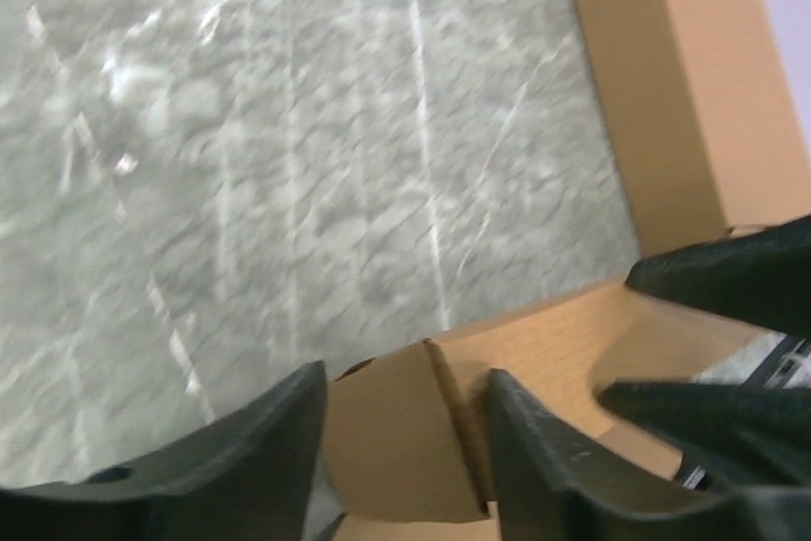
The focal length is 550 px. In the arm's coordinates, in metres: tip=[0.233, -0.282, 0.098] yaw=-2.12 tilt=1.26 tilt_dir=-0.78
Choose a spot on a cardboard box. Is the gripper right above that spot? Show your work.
Cardboard box: pixel (686, 62)
Spot straight below the gripper: (404, 379)
Gap right in the picture ≈ 0.217 m
Gap up in the picture ≈ 0.231 m
Picture right, in the arm's axes = (cos(yaw), sin(yaw)) = (cos(-2.12), sin(-2.12)) = (-0.522, -0.853)
Picture up, in the arm's axes = (-sin(yaw), cos(yaw)) = (0.853, -0.522)
Move = gap right × picture right + gap up × picture up = 0.217 × (-0.522, -0.853) + 0.231 × (0.853, -0.522) = (0.084, -0.306) m
New position = tip + move = (0.233, -0.282) + (0.084, -0.306) = (0.317, -0.588) m
Length of the move = √(0.084² + (-0.306)²) = 0.317 m
Lined up (within 0.02 m)? 0.317 ≥ 0.02, so no
